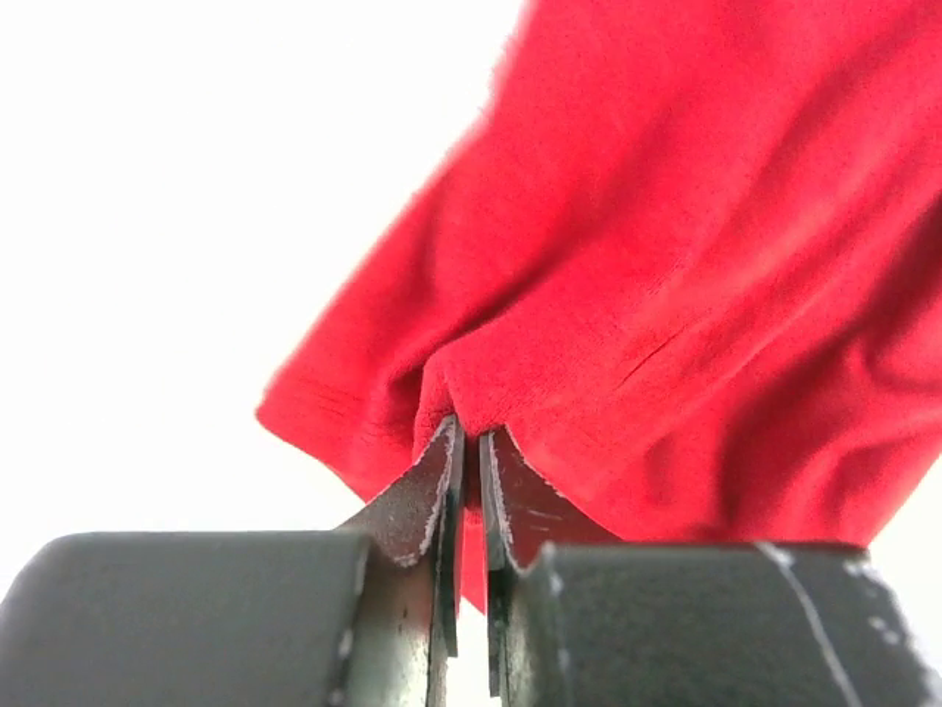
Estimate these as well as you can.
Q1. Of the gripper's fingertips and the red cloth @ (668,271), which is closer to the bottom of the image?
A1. The gripper's fingertips.

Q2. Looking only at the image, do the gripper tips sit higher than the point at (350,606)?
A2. Yes.

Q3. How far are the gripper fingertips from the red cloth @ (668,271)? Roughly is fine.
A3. 7 cm.

